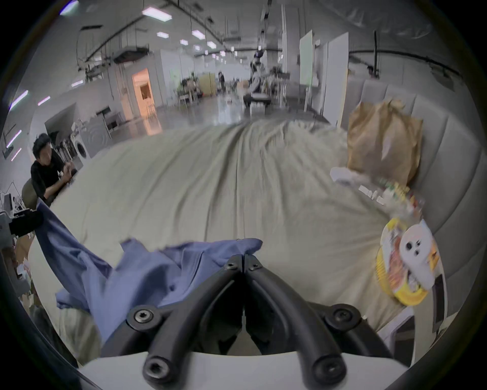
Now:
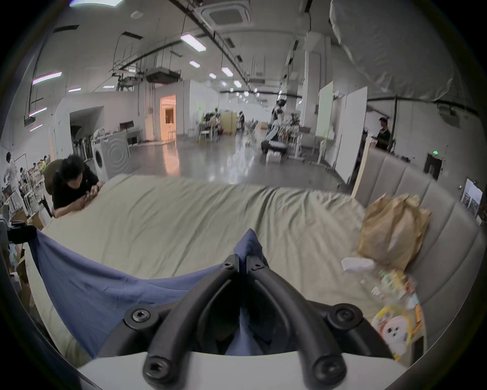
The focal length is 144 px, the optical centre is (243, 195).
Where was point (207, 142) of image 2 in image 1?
[187, 107]
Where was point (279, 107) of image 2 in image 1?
[257, 59]
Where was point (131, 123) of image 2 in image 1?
[107, 109]
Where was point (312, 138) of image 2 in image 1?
[296, 89]
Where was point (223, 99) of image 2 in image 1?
[199, 63]
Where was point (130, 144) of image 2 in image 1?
[111, 129]
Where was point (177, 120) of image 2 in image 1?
[154, 93]
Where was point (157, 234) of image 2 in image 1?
[132, 177]
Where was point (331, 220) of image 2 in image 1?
[313, 140]
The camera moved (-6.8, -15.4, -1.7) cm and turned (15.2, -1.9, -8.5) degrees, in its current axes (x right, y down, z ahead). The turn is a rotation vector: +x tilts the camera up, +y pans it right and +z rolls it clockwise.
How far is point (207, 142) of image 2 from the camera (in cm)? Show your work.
Same point in image 1: (187, 107)
Lens distortion: too large to triangulate
Estimated depth ≈ 527.9 cm
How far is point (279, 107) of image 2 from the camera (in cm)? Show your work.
Same point in image 1: (257, 59)
Lens distortion: too large to triangulate
Estimated depth ≈ 321.5 cm
